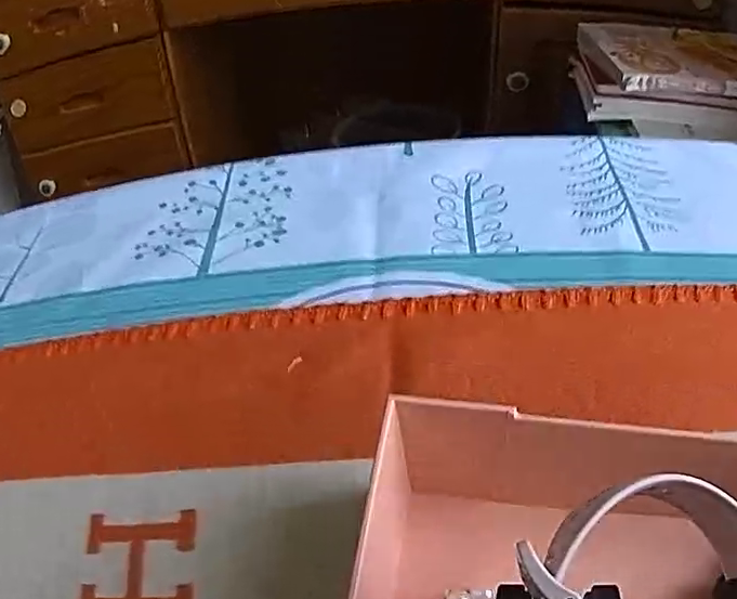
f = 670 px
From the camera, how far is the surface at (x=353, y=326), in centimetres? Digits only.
27.2
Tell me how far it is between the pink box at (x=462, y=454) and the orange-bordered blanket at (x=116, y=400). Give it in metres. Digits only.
0.154
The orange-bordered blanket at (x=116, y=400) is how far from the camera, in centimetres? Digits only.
26.3
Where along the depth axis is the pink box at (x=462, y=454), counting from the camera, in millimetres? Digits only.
187
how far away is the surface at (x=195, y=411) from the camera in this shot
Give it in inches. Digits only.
9.9
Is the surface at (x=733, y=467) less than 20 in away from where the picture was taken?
Yes
